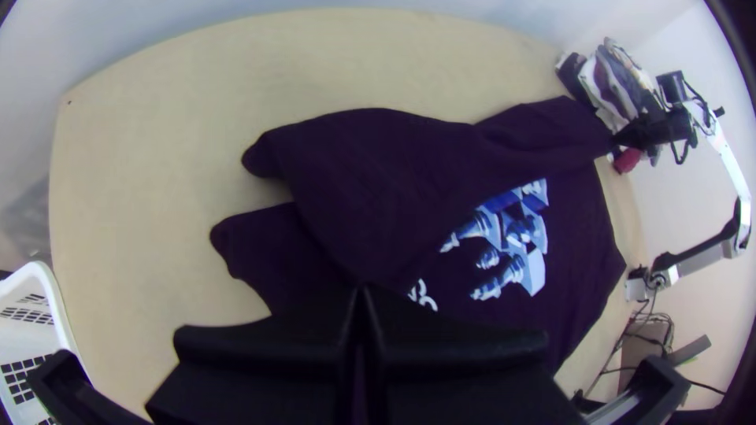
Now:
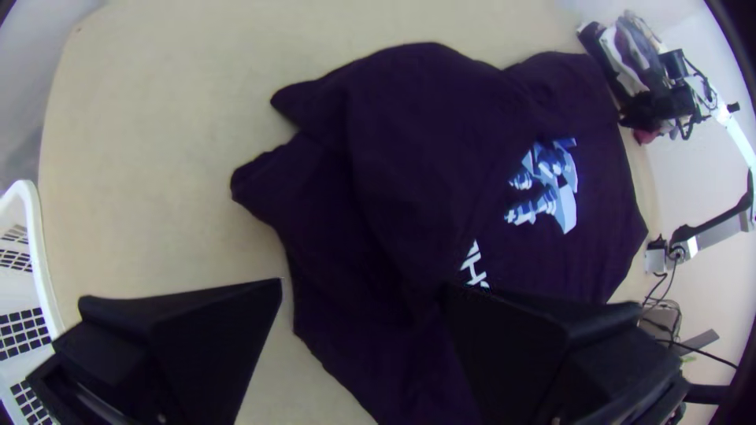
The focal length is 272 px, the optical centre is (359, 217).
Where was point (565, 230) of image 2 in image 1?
[531, 293]
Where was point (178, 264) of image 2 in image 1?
hidden
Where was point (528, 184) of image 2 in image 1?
[495, 261]
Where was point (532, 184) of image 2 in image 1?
[499, 260]
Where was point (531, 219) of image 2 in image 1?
[496, 293]
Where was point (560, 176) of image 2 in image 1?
[528, 243]
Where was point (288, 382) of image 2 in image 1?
out of view
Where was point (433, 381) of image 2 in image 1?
out of view
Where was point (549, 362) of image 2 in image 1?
on the gripper
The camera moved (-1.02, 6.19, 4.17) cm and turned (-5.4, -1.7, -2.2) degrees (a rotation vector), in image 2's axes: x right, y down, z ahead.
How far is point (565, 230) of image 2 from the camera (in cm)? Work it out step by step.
Same point in image 1: (531, 293)
Lens distortion: too large to triangulate
Estimated depth: about 24.3 cm
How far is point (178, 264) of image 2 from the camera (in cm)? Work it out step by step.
Same point in image 1: hidden, so can't triangulate
Estimated depth: about 15.6 cm
